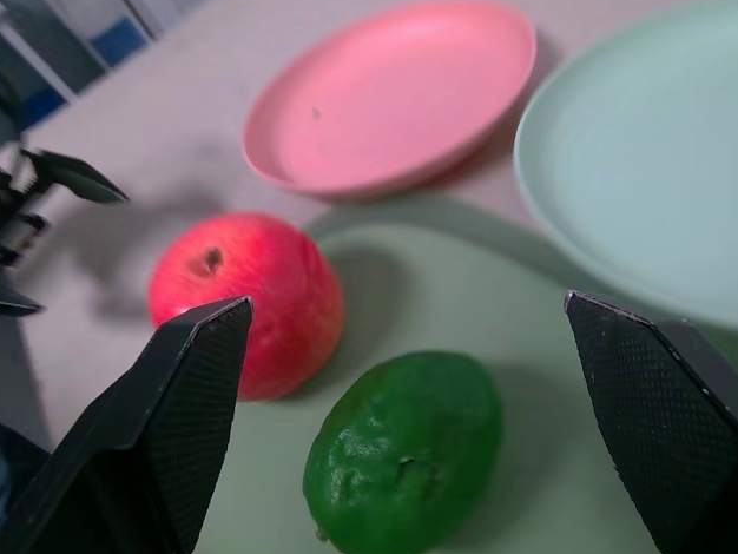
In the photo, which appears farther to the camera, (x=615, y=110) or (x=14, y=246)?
(x=14, y=246)

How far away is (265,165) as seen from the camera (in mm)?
289

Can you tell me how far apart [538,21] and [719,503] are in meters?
0.31

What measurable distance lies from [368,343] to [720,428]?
0.15 metres

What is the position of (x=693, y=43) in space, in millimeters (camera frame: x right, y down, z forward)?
(164, -119, 236)

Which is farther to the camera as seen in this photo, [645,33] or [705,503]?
[645,33]

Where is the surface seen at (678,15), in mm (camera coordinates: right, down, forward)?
(153, -129, 230)

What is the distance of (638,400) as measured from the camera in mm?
77

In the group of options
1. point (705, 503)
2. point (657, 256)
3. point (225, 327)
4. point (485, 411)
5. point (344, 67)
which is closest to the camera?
point (705, 503)

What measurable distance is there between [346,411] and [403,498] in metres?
0.03

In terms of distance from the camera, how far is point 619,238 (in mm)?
192

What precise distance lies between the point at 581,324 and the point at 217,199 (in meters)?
0.27

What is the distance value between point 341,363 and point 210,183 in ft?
0.64

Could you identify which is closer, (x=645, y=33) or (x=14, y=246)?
(x=645, y=33)

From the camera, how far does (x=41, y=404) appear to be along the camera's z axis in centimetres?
27.0

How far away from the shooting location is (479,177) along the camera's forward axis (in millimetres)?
241

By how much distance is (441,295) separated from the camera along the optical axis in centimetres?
20.9

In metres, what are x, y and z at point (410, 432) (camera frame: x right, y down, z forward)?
(0.012, 0.045, 0.135)

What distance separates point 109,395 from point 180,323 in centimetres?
1.8

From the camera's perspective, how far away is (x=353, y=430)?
14.2cm

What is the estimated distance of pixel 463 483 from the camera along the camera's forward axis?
5.23 inches

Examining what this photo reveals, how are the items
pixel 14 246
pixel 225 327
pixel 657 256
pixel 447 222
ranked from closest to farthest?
pixel 225 327, pixel 657 256, pixel 447 222, pixel 14 246

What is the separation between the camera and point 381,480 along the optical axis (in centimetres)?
13.1
